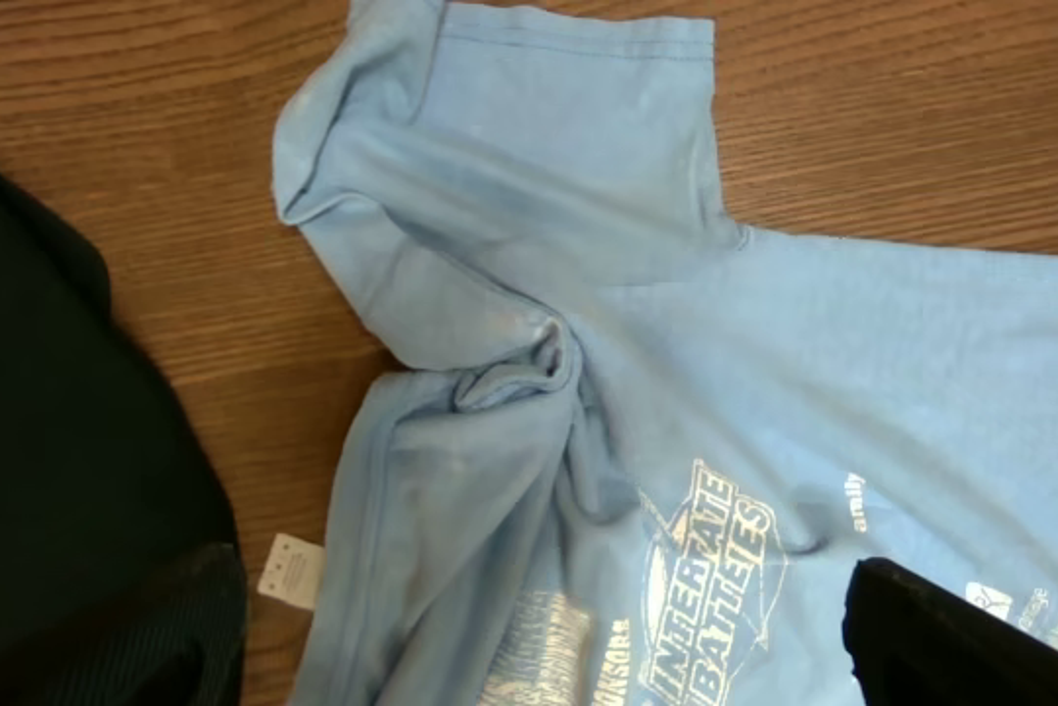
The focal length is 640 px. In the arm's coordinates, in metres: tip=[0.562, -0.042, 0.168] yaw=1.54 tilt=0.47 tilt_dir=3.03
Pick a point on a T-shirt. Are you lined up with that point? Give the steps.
T-shirt: at (718, 404)
Going straight down, the gripper lands at: (530, 443)
Offset right in the image ≈ 0.078 m
Offset up in the image ≈ 0.016 m
Image right, in the arm's axes = (cos(yaw), sin(yaw)) = (cos(1.54), sin(1.54)) = (0.031, 1.000)
Image up, in the arm's axes = (-sin(yaw), cos(yaw)) = (-1.000, 0.031)
Move = offset right × image right + offset up × image up = 0.078 × (0.031, 1.000) + 0.016 × (-1.000, 0.031) = (-0.014, 0.078) m
Target = tip + move = (0.562, -0.042) + (-0.014, 0.078) = (0.548, 0.036) m
Length of the move = √((-0.014)² + 0.078²) = 0.079 m
Lined up (within 0.02 m)? 0.079 ≥ 0.02, so no
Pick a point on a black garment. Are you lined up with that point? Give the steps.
Black garment: at (83, 581)
Going straight down, the gripper lands at: (530, 443)
Offset right in the image ≈ -0.177 m
Offset up in the image ≈ -0.055 m
Image right, in the arm's axes = (cos(yaw), sin(yaw)) = (cos(1.54), sin(1.54)) = (0.031, 1.000)
Image up, in the arm's axes = (-sin(yaw), cos(yaw)) = (-1.000, 0.031)
Move = offset right × image right + offset up × image up = -0.177 × (0.031, 1.000) + (-0.055) × (-1.000, 0.031) = (0.050, -0.179) m
Target = tip + move = (0.562, -0.042) + (0.050, -0.179) = (0.612, -0.221) m
Length of the move = √(0.050² + (-0.179)²) = 0.186 m
Lined up (within 0.02 m)? 0.186 ≥ 0.02, so no
